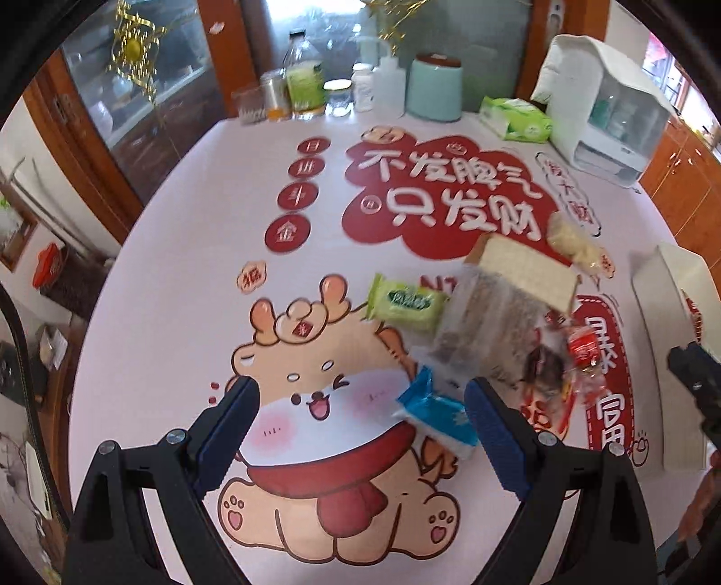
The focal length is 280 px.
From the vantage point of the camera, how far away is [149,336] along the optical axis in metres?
0.243

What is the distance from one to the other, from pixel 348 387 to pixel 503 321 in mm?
132

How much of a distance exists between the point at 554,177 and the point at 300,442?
52.1 cm

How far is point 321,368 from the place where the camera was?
225 mm

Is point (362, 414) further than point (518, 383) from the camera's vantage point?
Yes

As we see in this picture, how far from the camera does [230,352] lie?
0.233m

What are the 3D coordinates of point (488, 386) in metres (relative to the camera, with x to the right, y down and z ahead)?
(0.051, 0.032, 0.098)

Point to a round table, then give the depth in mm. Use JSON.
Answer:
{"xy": [180, 252], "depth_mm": 295}

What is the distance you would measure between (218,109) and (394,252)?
1693mm

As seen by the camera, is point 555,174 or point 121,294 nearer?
point 121,294

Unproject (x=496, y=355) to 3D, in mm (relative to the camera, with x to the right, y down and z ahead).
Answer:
(99, 36, 181)

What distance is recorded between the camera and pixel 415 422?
197 millimetres

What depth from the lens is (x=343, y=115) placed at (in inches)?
17.24

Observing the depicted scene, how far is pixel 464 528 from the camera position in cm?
15.5

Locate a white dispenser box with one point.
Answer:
[618, 122]

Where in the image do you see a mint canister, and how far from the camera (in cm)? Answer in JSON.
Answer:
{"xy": [435, 88], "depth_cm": 35.7}

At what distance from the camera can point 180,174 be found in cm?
38.8

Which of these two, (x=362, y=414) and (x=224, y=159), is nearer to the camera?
(x=362, y=414)

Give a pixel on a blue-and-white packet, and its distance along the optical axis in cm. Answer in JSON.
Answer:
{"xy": [440, 412], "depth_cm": 18.2}

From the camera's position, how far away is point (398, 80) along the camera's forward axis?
1.205 ft

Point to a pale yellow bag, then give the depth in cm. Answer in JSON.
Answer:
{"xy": [570, 241], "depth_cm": 24.7}

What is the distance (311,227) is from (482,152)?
1.023ft

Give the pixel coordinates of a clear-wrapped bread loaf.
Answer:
[500,311]
